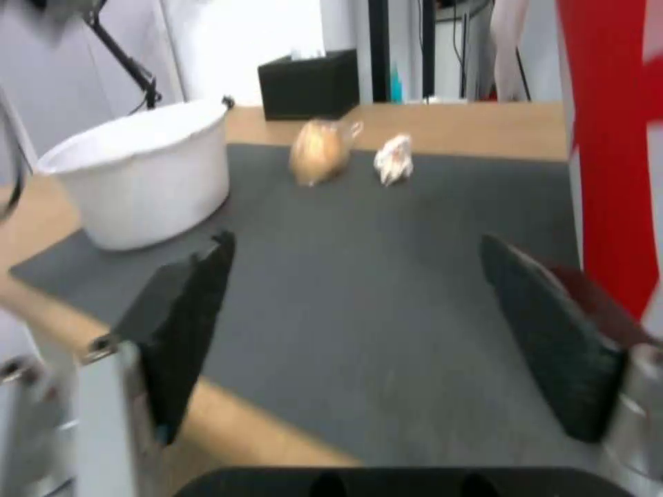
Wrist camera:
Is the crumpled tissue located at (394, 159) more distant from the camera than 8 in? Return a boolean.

true

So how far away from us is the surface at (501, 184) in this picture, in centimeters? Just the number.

42.0

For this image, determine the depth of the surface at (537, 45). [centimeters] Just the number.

250.0

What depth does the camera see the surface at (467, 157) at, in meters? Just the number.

0.497

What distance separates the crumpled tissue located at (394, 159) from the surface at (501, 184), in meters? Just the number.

0.136

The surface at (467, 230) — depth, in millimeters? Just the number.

359

